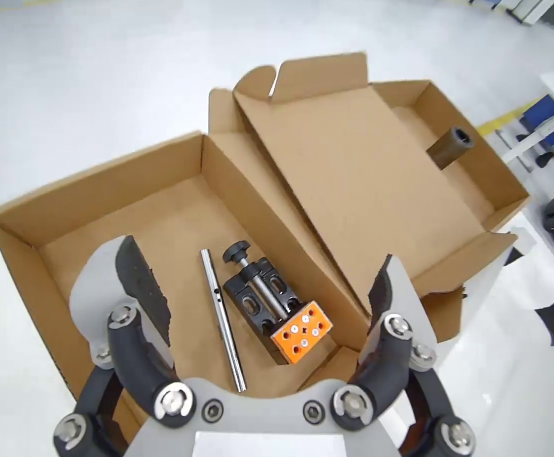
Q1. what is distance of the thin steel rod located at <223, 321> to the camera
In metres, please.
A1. 0.235 meters.

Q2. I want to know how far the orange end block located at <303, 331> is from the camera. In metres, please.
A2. 0.222 meters.

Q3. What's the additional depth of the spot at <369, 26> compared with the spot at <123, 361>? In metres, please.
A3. 2.253 meters.

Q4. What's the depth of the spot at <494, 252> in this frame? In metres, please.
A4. 0.274 meters.

